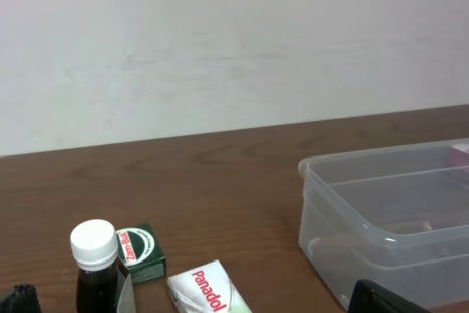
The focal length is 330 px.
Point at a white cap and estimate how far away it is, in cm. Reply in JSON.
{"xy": [94, 237], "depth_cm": 20.7}
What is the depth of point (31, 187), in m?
0.484
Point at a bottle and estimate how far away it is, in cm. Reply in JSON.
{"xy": [105, 302], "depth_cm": 21.9}
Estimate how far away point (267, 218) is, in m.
0.405
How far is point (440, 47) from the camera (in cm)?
66.5
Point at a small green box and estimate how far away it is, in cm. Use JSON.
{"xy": [140, 252], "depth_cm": 32.0}
